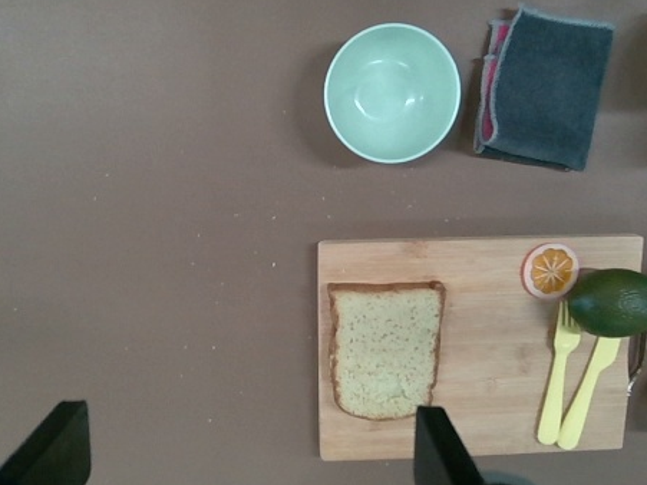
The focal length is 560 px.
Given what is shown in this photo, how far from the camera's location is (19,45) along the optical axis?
498mm

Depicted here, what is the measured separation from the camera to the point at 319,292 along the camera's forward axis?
0.56 m

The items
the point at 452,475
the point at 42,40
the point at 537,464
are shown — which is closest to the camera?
the point at 452,475

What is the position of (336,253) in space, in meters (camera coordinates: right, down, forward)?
(0.012, 0.010, 0.556)

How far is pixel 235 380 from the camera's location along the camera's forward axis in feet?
1.93

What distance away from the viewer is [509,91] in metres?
0.52

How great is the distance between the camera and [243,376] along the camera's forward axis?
1.932 ft

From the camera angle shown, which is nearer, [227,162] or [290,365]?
[227,162]

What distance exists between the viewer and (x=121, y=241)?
1.794 feet

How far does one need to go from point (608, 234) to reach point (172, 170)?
0.44m

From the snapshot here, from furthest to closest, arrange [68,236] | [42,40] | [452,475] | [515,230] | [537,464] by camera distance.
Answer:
[537,464]
[515,230]
[68,236]
[42,40]
[452,475]

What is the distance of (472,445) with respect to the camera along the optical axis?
614 millimetres

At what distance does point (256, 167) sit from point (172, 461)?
1.090ft

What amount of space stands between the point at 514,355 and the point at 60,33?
551 millimetres

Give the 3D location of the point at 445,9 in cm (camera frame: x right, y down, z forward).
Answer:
(11.5, -22.2, 52.3)

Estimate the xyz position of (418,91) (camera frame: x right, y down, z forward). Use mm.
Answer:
(87, -141, 515)

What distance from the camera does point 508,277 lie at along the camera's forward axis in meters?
0.57

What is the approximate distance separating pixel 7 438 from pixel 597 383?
62.9 centimetres

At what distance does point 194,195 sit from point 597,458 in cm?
52.6

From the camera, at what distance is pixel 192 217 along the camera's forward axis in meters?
0.55

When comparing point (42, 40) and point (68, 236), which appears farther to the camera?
point (68, 236)

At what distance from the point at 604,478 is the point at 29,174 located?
697 millimetres
